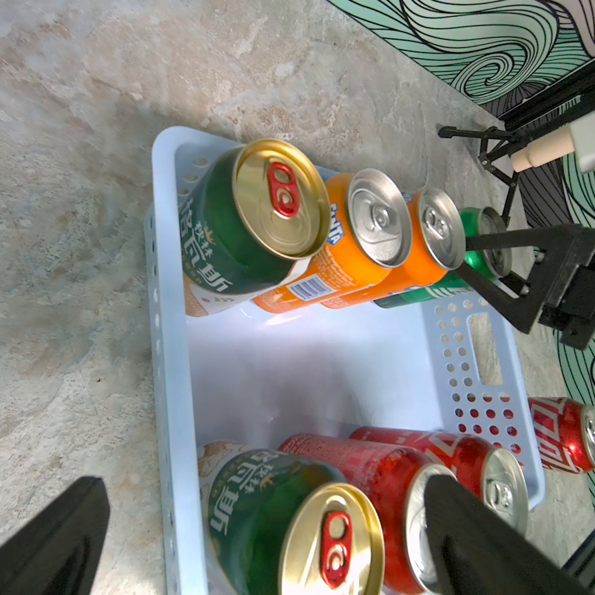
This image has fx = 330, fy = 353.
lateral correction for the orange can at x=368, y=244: right
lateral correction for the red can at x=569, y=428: right
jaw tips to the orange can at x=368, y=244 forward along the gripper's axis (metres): 0.112
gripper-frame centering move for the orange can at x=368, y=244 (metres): right: 0.056, up: 0.033
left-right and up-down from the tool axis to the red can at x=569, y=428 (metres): right: 0.281, down: 0.145
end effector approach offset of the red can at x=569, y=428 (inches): 6.3
